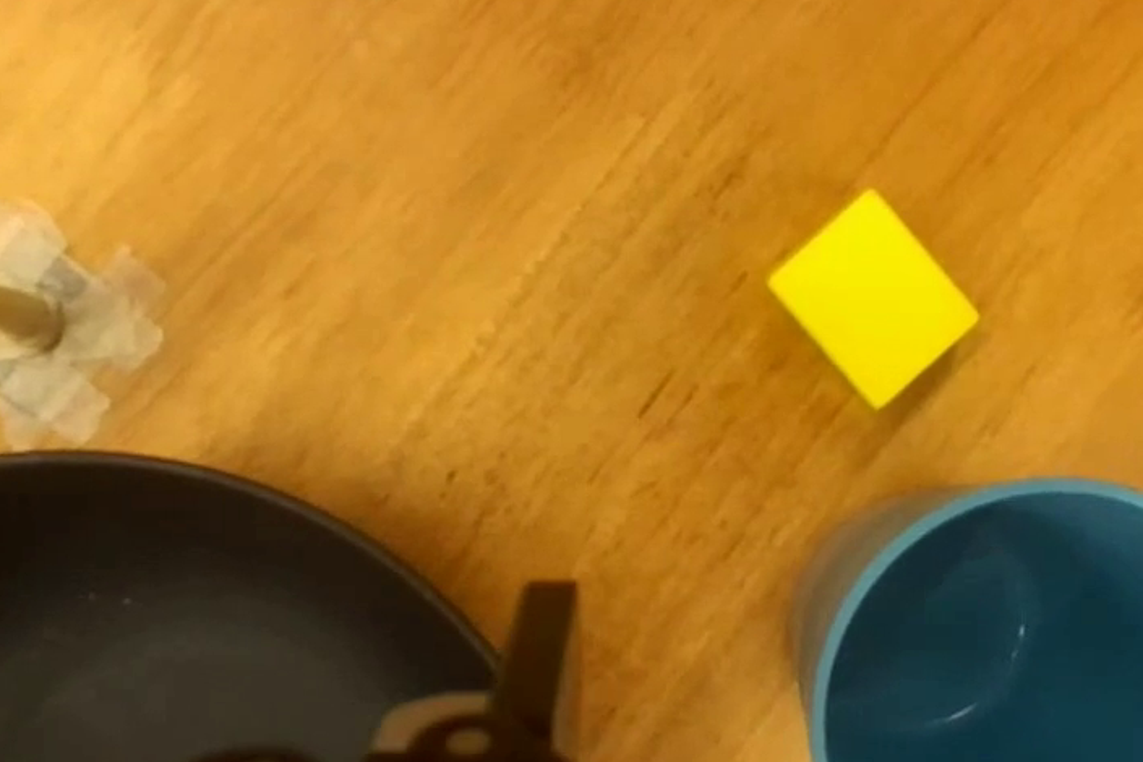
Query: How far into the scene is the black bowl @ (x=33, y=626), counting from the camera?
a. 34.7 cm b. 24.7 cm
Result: b. 24.7 cm
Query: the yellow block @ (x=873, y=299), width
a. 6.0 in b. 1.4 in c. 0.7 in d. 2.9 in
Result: b. 1.4 in
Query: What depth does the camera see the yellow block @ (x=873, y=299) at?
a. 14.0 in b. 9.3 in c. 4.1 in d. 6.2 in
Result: b. 9.3 in
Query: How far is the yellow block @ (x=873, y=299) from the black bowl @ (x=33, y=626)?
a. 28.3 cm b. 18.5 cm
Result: b. 18.5 cm
